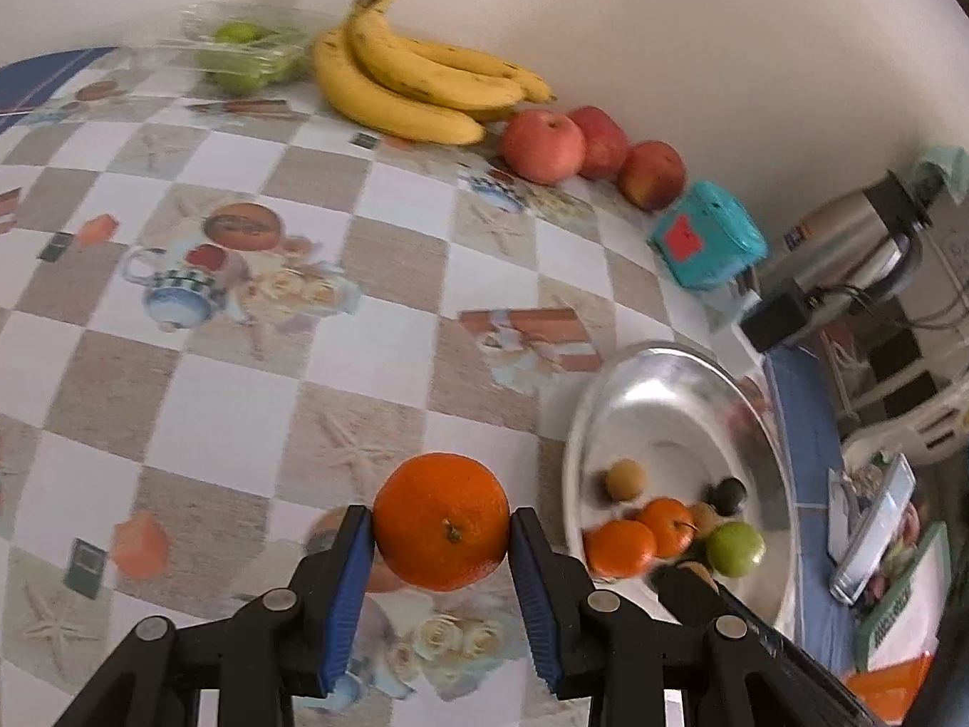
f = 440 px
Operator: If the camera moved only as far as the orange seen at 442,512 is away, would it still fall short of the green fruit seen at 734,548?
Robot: yes
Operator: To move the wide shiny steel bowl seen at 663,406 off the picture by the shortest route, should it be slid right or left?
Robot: right
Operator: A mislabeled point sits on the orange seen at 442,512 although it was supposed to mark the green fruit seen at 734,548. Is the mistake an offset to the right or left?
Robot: left
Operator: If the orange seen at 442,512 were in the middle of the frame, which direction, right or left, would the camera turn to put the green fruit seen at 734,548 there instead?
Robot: right
